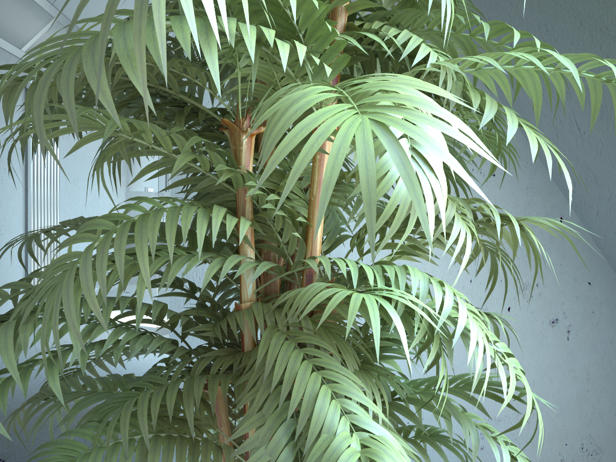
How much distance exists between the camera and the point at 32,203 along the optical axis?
1.83 m

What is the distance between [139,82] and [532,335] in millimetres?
1855

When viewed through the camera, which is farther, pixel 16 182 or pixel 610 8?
pixel 16 182

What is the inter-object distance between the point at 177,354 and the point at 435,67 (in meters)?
0.53

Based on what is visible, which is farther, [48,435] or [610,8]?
[48,435]

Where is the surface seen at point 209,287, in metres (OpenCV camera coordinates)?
(-0.15, 0.09, 0.83)

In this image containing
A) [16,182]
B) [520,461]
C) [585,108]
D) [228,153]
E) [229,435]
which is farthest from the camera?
[16,182]

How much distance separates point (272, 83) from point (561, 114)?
3.95 feet

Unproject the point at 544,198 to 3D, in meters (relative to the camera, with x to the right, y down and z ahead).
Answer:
(0.85, -0.12, 1.91)

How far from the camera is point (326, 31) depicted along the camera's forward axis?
0.65 metres

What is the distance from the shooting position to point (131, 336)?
713 millimetres

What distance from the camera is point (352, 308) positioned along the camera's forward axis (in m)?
0.52

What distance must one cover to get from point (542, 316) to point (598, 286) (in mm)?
234

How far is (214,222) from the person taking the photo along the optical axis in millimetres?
656

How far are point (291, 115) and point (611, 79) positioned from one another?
0.53m

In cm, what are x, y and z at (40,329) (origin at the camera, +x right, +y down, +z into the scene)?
(-32, 12, 64)

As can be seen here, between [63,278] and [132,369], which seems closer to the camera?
[63,278]

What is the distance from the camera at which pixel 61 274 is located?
2.00 ft

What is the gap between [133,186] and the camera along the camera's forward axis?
1844 mm

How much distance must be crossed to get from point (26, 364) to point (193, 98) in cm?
43

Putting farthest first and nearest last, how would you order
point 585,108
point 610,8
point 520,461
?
1. point 585,108
2. point 610,8
3. point 520,461

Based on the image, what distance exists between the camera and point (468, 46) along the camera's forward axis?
884mm

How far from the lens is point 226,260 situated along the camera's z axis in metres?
0.72
